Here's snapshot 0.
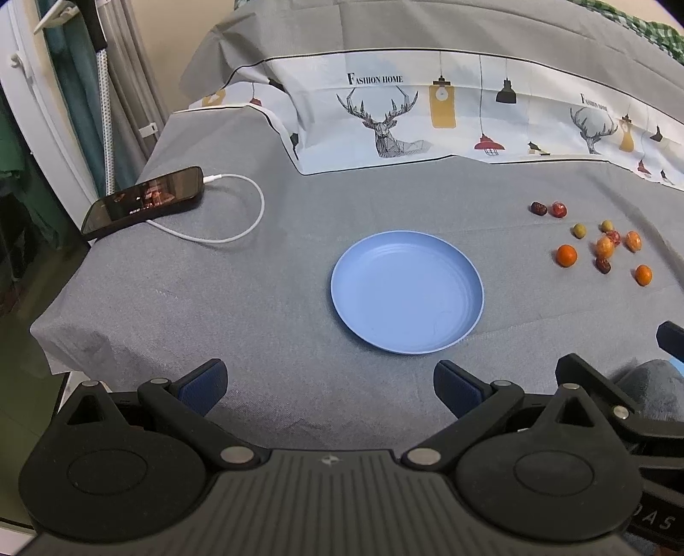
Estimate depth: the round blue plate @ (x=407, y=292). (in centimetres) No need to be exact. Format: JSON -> {"result_cm": 41}
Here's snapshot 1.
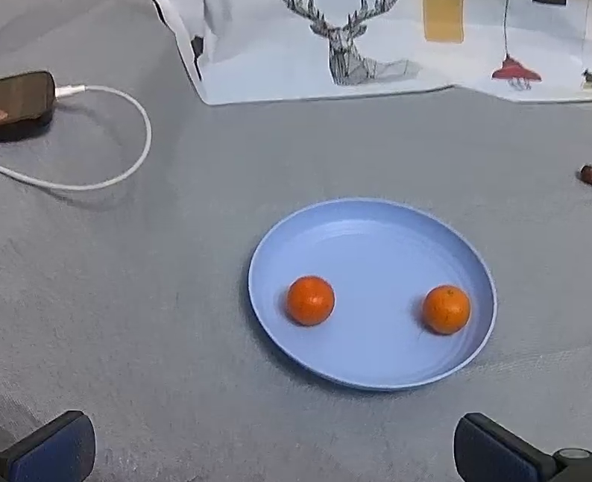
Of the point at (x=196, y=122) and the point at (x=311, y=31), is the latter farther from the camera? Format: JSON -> {"result": true}
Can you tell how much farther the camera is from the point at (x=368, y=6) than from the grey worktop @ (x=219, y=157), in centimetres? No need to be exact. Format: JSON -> {"result_cm": 16}
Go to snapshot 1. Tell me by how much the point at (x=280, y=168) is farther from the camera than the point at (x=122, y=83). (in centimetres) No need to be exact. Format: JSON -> {"result_cm": 12}
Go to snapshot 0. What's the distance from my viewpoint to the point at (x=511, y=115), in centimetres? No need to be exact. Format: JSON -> {"result_cm": 61}
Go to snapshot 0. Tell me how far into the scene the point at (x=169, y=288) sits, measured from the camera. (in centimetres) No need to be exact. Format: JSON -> {"result_cm": 27}
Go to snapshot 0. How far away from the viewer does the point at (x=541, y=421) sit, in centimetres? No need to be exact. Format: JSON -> {"result_cm": 7}
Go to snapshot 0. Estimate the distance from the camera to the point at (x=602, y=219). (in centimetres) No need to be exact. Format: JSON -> {"result_cm": 47}
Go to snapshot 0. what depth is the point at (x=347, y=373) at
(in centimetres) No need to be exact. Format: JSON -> {"result_cm": 35}
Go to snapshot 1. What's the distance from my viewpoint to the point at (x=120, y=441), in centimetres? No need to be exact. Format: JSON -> {"result_cm": 27}
